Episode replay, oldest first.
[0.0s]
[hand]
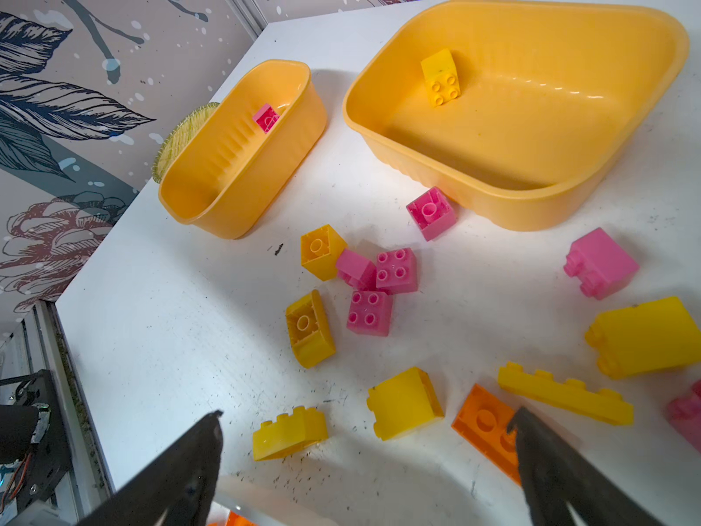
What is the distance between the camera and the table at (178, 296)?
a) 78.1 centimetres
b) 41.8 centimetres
b
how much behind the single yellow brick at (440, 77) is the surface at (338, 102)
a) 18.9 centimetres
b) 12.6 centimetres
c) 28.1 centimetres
b
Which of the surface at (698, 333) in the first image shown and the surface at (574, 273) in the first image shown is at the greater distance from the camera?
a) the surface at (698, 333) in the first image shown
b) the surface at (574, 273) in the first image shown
b
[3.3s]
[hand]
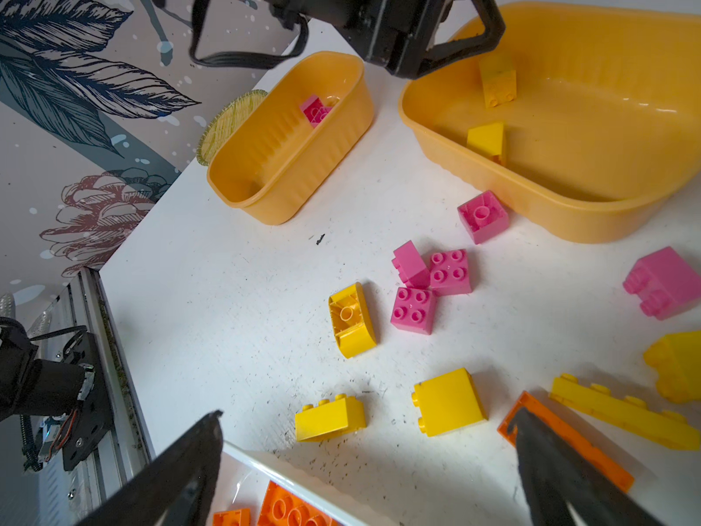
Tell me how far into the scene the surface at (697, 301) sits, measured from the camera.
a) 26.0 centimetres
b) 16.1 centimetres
b
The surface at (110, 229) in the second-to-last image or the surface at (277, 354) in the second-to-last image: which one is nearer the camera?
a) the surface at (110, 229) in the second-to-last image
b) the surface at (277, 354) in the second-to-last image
b
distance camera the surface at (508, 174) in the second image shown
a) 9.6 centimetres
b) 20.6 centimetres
b
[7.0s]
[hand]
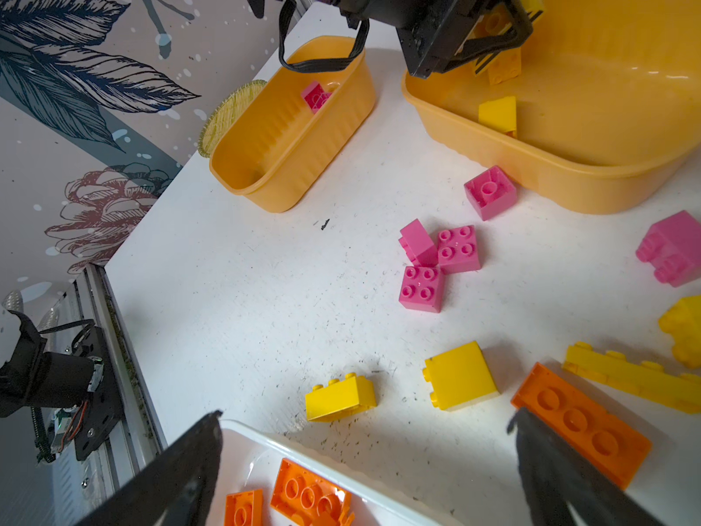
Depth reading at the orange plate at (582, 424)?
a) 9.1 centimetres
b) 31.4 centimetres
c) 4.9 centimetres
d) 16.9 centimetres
d
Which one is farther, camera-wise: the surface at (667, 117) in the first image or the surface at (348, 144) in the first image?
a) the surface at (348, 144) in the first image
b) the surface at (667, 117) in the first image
a
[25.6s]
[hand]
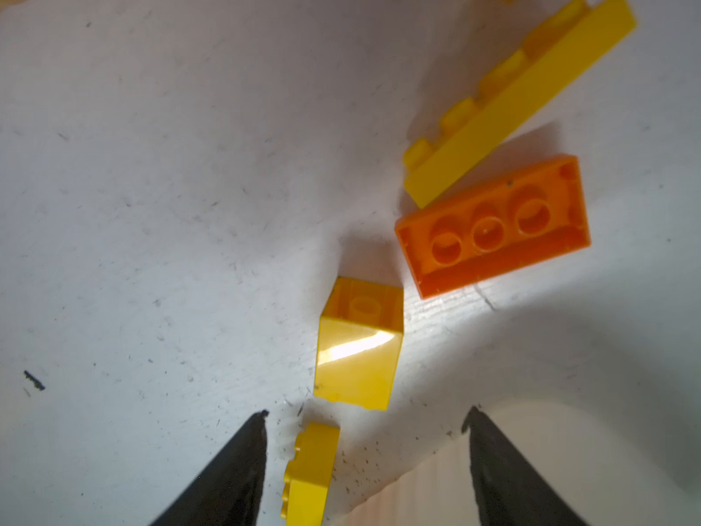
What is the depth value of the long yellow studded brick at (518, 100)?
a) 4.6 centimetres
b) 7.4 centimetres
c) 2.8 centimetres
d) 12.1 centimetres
b
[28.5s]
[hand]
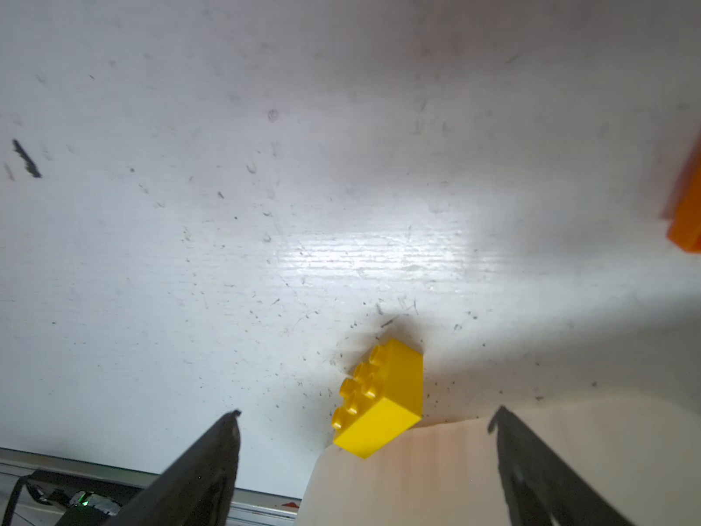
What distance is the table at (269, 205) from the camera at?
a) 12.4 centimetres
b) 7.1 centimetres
a
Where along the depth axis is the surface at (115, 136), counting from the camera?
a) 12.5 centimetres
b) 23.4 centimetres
a
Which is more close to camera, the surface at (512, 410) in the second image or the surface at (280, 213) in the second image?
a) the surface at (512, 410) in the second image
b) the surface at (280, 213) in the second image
a
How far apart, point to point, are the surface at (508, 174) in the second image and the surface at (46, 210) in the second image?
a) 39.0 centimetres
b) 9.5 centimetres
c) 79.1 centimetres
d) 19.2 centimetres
c
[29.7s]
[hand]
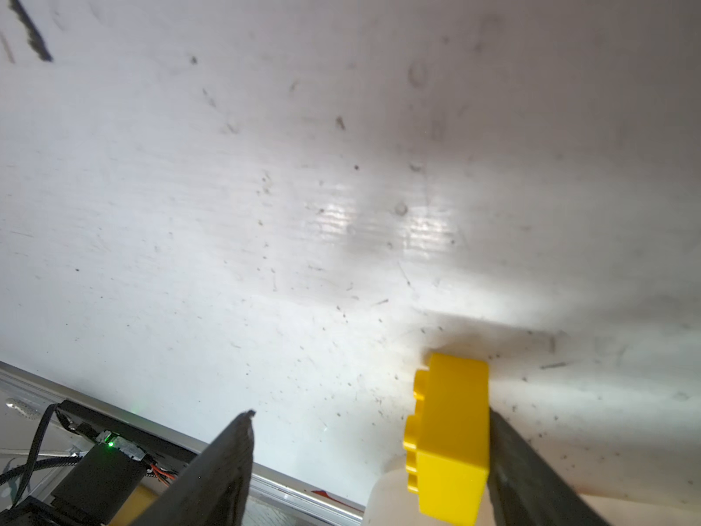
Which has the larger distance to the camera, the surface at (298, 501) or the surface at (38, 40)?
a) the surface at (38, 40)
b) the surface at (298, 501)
b
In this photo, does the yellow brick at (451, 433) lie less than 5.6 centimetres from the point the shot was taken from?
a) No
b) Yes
a
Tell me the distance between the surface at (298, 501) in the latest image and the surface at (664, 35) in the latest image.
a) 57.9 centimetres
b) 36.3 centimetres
b
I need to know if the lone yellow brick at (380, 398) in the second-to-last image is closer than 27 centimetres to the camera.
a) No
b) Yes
b
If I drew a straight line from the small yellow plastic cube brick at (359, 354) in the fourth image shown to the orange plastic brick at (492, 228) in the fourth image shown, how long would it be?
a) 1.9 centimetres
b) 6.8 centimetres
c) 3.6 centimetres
b
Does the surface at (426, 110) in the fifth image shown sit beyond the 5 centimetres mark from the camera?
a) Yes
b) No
a
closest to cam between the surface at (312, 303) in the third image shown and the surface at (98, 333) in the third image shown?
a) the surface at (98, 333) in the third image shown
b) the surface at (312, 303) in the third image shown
b
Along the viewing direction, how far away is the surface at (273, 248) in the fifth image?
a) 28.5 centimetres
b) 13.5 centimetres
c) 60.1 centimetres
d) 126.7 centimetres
b
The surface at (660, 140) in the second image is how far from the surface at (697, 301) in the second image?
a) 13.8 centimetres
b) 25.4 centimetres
a
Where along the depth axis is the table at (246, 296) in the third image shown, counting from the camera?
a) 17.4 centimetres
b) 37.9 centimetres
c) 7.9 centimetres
b
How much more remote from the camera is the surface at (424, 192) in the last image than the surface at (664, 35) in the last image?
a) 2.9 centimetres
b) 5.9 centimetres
a
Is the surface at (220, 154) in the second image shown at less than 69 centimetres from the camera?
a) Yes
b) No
a
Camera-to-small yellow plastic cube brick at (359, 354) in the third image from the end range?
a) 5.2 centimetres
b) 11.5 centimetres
b
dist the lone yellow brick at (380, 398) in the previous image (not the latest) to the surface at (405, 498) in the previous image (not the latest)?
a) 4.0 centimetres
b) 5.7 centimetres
b
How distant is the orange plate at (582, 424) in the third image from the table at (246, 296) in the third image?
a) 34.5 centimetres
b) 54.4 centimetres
a
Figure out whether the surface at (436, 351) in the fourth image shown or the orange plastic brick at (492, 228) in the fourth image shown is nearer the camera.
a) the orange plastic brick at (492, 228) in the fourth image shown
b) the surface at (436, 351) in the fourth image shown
a
